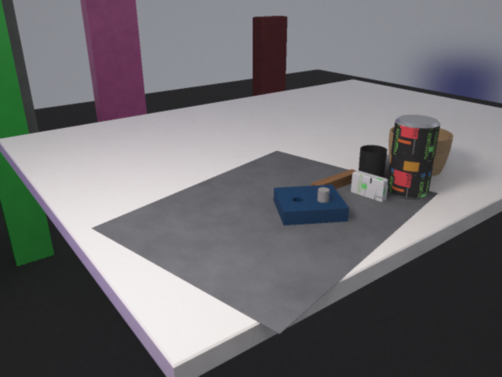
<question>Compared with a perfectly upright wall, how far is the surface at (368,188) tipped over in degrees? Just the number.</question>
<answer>0</answer>
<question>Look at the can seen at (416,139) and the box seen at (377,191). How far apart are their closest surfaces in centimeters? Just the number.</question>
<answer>2</answer>
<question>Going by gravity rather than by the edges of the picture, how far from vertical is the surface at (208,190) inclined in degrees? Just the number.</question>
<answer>90</answer>
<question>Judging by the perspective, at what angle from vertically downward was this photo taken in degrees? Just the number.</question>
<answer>66</answer>
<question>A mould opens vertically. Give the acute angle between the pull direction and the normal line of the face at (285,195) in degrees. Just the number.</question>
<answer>0</answer>
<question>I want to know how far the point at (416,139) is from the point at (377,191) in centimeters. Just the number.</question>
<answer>10</answer>
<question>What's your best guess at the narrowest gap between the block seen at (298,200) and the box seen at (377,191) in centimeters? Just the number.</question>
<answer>4</answer>
